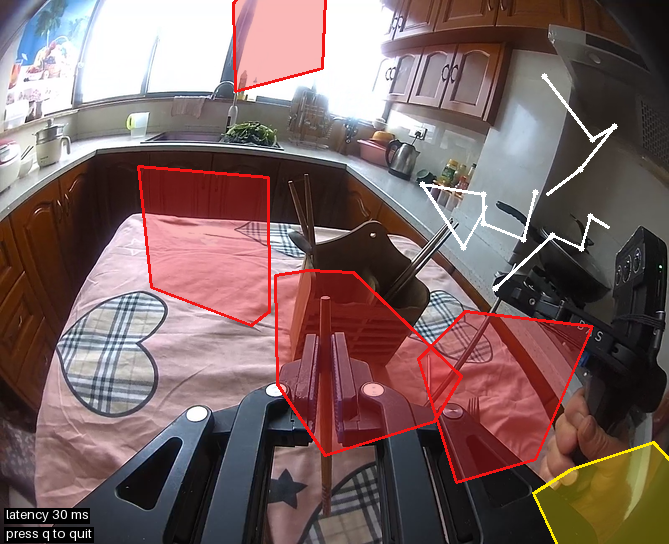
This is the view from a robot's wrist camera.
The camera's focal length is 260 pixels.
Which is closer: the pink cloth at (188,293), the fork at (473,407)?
Looks like the fork.
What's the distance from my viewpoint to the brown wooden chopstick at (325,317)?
12.7 centimeters, roughly.
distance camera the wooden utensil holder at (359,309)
It's 27.6 centimeters away.
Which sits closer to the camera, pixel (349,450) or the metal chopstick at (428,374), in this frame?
The nearer one is pixel (349,450).
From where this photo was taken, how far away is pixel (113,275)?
About 33.7 centimeters.
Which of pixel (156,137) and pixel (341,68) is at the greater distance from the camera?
It's pixel (341,68).
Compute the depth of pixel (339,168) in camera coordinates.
I'd estimate 132.1 centimeters.
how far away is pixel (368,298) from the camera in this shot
Approximately 28.0 centimeters.
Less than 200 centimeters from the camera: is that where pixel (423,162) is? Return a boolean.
true
